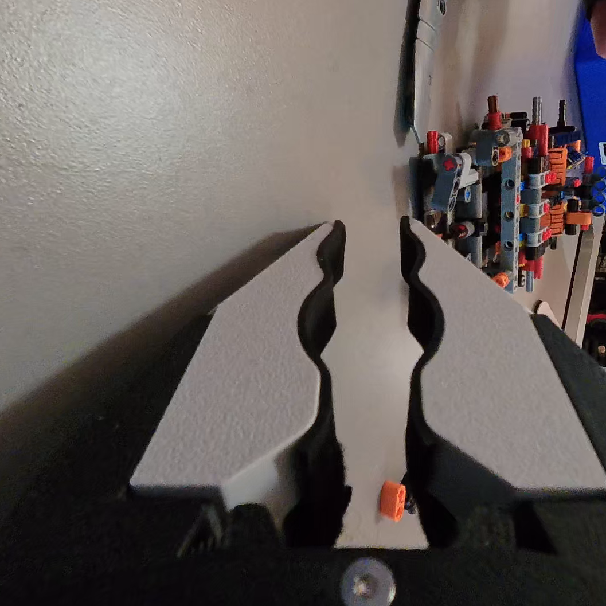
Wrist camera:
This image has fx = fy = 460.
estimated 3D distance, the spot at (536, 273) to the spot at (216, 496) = 24.5 centimeters
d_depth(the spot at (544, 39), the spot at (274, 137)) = 18.2 centimeters
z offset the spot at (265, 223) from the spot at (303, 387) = 5.2 centimeters
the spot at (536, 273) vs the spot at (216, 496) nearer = The spot at (216, 496)
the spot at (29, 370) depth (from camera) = 9.5 centimeters
